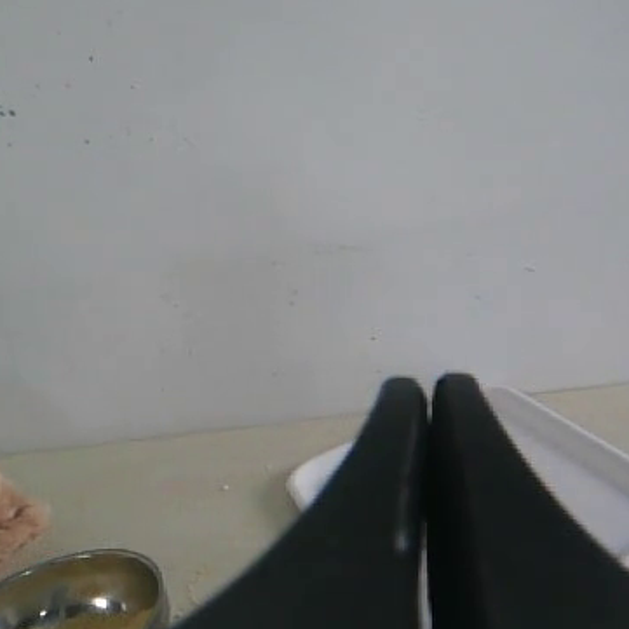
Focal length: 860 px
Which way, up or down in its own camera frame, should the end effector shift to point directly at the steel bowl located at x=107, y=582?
down
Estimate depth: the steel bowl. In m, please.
0.487 metres
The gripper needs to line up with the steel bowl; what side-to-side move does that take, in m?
left by 0.180 metres
